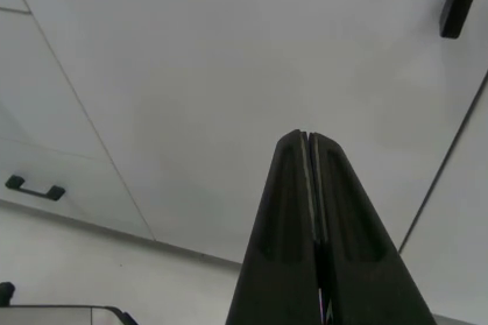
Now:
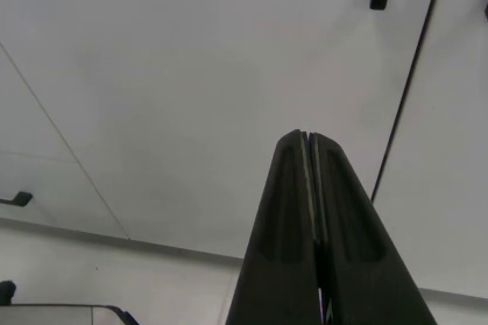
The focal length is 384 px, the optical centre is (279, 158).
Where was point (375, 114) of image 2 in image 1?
[429, 141]
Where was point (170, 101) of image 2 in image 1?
[213, 112]
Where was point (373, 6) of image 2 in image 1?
[444, 34]
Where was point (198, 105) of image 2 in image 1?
[241, 117]
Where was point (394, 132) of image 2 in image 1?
[446, 160]
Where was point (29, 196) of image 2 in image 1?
[62, 191]
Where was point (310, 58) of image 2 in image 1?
[366, 79]
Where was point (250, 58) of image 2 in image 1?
[302, 75]
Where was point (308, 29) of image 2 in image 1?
[368, 49]
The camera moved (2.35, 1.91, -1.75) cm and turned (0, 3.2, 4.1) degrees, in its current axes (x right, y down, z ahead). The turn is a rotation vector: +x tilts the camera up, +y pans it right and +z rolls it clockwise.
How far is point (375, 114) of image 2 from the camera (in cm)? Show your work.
In image 1: (429, 141)
Lens distortion: small
With the camera's turn undone = (429, 141) rotated by (0, -3.2, -4.1) degrees = (403, 132)
Parallax in x = 403 - 375 = 28 px
Pixels from centre = 403 - 279 = 124 px
Depth = (focal length * move right - pixels from centre * move ahead) / parallax = (384 * 2.35 - 124 * (-1.75)) / 28 = (902.4 - (-217)) / 28 = 1119.4 / 28 = 40.0 cm
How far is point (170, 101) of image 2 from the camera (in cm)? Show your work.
In image 1: (213, 112)
Lens distortion: small
With the camera's turn undone = (213, 112) rotated by (0, -3.2, -4.1) degrees = (188, 117)
Parallax in x = 188 - 170 = 18 px
Pixels from centre = 188 - 279 = -91 px
Depth = (focal length * move right - pixels from centre * move ahead) / parallax = (384 * 2.35 - (-91) * (-1.75)) / 18 = (902.4 - 159.25) / 18 = 743.15 / 18 = 41.3 cm
